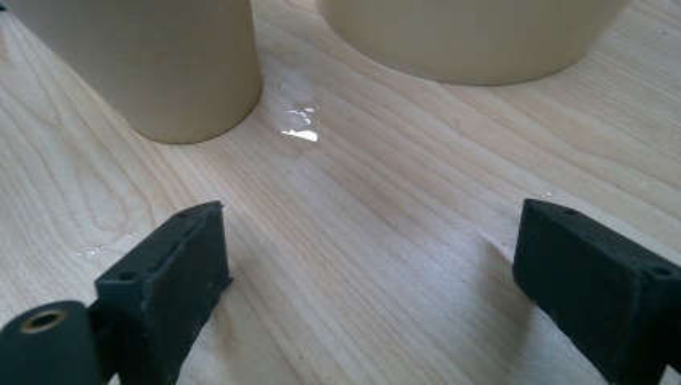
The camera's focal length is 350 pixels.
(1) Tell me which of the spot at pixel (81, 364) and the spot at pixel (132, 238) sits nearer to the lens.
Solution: spot at pixel (81, 364)
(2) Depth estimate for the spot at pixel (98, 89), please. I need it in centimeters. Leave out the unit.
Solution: 10.1
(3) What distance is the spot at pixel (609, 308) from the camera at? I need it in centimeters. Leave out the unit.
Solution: 6.2
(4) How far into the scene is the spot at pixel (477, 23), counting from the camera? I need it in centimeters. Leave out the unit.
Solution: 11.1
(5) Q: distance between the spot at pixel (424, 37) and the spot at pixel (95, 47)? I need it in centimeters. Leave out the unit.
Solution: 9.9
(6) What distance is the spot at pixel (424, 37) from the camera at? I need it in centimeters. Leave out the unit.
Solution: 12.2
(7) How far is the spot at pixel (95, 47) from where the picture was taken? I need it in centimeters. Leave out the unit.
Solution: 8.3
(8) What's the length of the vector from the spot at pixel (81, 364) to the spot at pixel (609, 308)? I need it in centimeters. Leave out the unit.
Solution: 8.5
